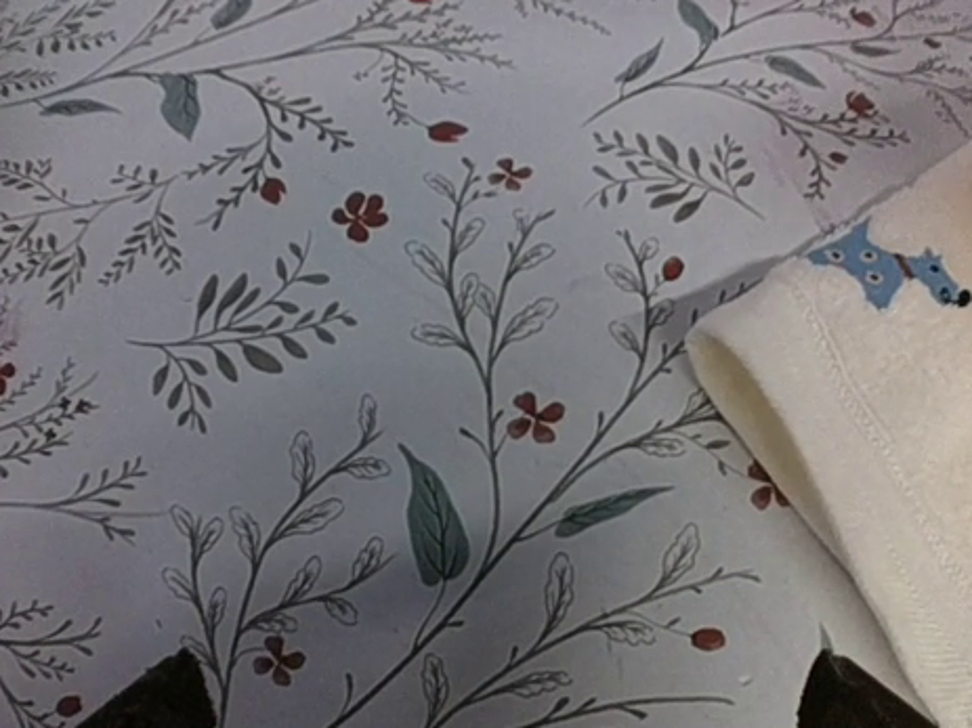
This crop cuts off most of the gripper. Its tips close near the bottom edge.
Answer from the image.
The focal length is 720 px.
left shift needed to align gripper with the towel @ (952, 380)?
Nope.
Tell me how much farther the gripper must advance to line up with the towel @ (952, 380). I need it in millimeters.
Approximately 83 millimeters.
